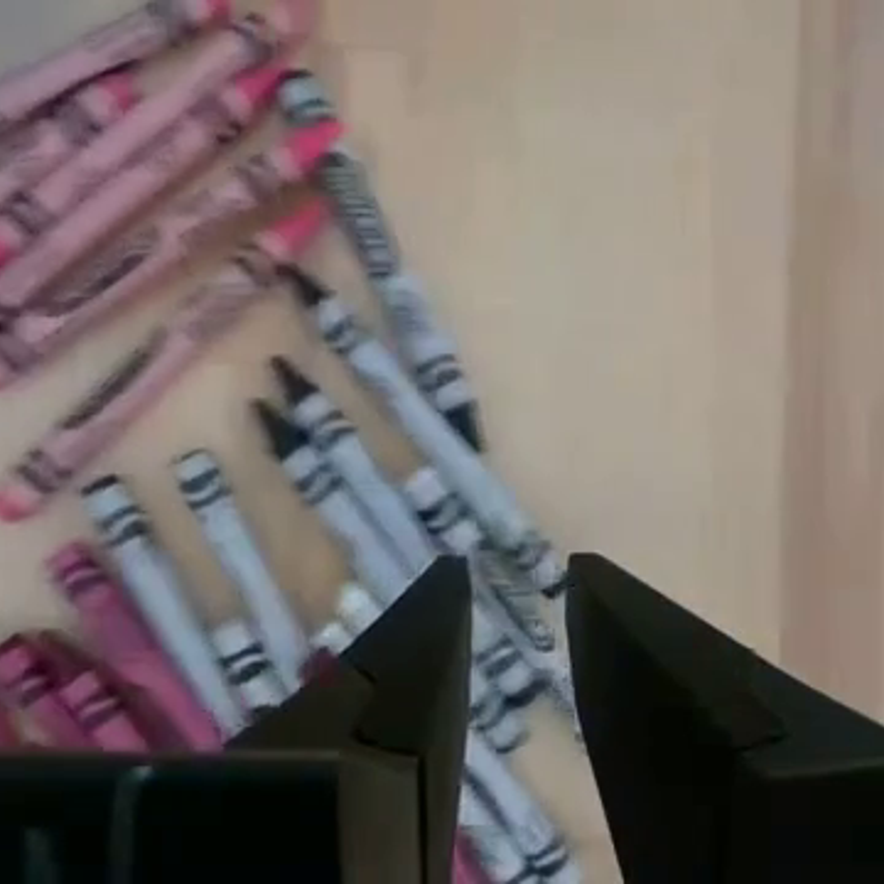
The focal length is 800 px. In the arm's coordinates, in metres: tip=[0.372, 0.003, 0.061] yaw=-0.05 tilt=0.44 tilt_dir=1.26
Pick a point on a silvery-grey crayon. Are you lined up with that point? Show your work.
Silvery-grey crayon: at (148, 573)
Going straight down, the gripper lands at: (466, 550)
Offset right in the picture ≈ -0.066 m
Offset up in the picture ≈ -0.004 m
Picture right, in the arm's axes = (cos(yaw), sin(yaw)) = (cos(-0.05), sin(-0.05)) = (0.999, -0.050)
Picture up, in the arm's axes = (-sin(yaw), cos(yaw)) = (0.050, 0.999)
Move = offset right × picture right + offset up × picture up = -0.066 × (0.999, -0.050) + (-0.004) × (0.050, 0.999) = (-0.066, -0.001) m
New position = tip + move = (0.372, 0.003) + (-0.066, -0.001) = (0.306, 0.002) m
Length of the move = √((-0.066)² + (-0.001)²) = 0.066 m
Lined up (within 0.02 m)? 0.066 ≥ 0.02, so no
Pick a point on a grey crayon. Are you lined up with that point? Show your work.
Grey crayon: at (202, 482)
Going straight down, the gripper lands at: (466, 550)
Offset right in the picture ≈ -0.056 m
Offset up in the picture ≈ 0.014 m
Picture right, in the arm's axes = (cos(yaw), sin(yaw)) = (cos(-0.05), sin(-0.05)) = (0.999, -0.050)
Picture up, in the arm's axes = (-sin(yaw), cos(yaw)) = (0.050, 0.999)
Move = offset right × picture right + offset up × picture up = -0.056 × (0.999, -0.050) + 0.014 × (0.050, 0.999) = (-0.055, 0.017) m
New position = tip + move = (0.372, 0.003) + (-0.055, 0.017) = (0.317, 0.020) m
Length of the move = √((-0.055)² + 0.017²) = 0.058 m
Lined up (within 0.02 m)? 0.058 ≥ 0.02, so no
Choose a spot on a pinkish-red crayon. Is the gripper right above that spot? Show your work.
Pinkish-red crayon: at (207, 315)
Going straight down, the gripper lands at: (466, 550)
Offset right in the picture ≈ -0.056 m
Offset up in the picture ≈ 0.049 m
Picture right, in the arm's axes = (cos(yaw), sin(yaw)) = (cos(-0.05), sin(-0.05)) = (0.999, -0.050)
Picture up, in the arm's axes = (-sin(yaw), cos(yaw)) = (0.050, 0.999)
Move = offset right × picture right + offset up × picture up = -0.056 × (0.999, -0.050) + 0.049 × (0.050, 0.999) = (-0.053, 0.052) m
New position = tip + move = (0.372, 0.003) + (-0.053, 0.052) = (0.319, 0.055) m
Length of the move = √((-0.053)² + 0.052²) = 0.074 m
Lined up (within 0.02 m)? 0.074 ≥ 0.02, so no
